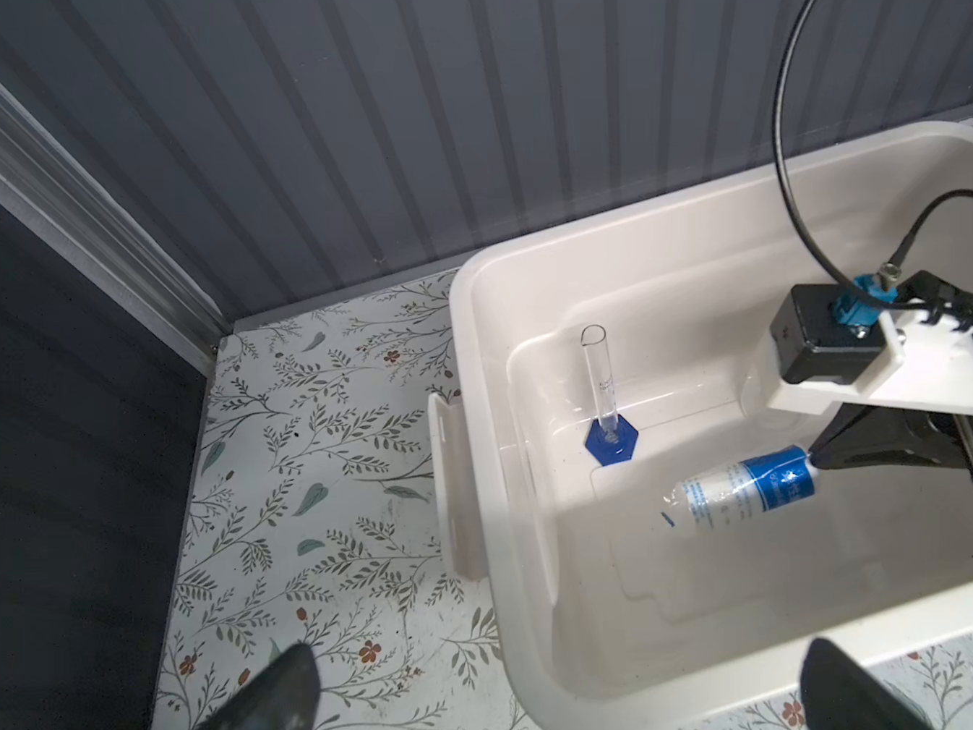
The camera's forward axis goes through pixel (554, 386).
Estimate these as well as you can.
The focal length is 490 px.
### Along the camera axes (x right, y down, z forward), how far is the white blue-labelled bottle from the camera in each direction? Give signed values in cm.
(12.2, 5.4, 30.0)

